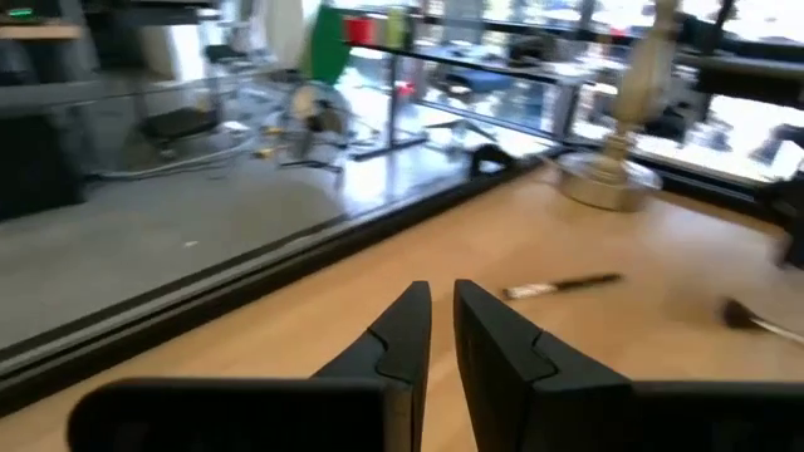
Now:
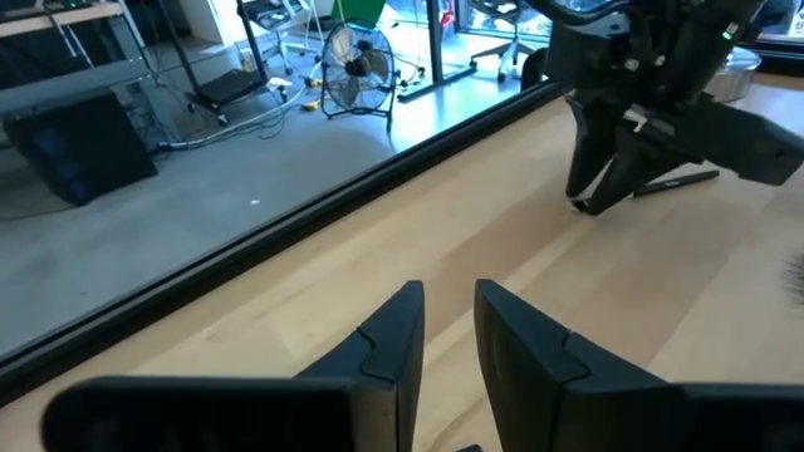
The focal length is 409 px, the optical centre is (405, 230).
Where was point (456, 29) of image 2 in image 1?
[412, 100]
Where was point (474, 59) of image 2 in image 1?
[426, 129]
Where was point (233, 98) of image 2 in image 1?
[183, 135]
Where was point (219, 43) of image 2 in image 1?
[174, 78]
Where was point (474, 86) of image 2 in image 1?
[424, 154]
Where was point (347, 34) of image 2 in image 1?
[308, 91]
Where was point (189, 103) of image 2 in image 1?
[132, 134]
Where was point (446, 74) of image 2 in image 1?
[399, 140]
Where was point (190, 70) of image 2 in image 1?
[138, 101]
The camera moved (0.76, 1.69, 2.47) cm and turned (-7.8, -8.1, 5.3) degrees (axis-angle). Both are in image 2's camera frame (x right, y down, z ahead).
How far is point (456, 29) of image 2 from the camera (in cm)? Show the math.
In image 1: (412, 100)
Lens distortion: small
Without the rotation = (412, 100) rotated by (7.8, 8.1, -5.3) degrees = (457, 31)
Parallax in y = 31 − 29 = 2 px, too small to triangulate
Depth ≈ 387.3 cm
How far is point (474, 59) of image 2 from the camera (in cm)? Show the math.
In image 1: (426, 129)
Lens distortion: small
Without the rotation = (426, 129) rotated by (7.8, 8.1, -5.3) degrees = (474, 61)
Parallax in y = 61 − 59 = 2 px, too small to triangulate
Depth ≈ 338.3 cm
